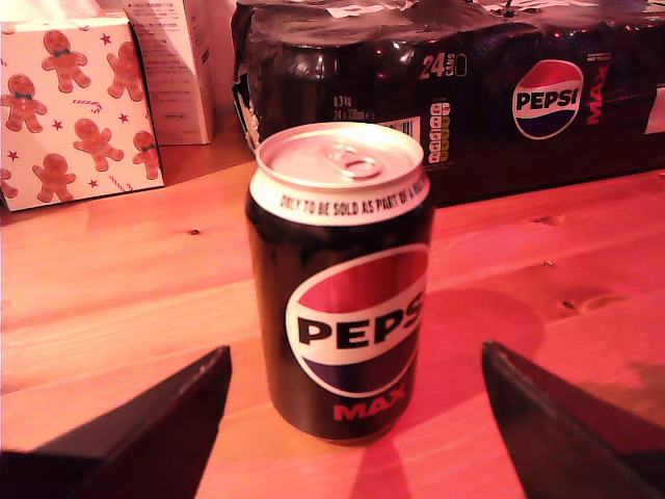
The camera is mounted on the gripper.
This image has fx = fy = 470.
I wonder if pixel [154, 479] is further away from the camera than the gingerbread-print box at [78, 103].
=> no
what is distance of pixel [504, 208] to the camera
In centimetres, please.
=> roughly 35.8 centimetres
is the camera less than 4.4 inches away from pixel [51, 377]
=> no
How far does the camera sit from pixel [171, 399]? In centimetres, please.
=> roughly 9.8 centimetres
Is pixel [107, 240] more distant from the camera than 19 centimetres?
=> yes
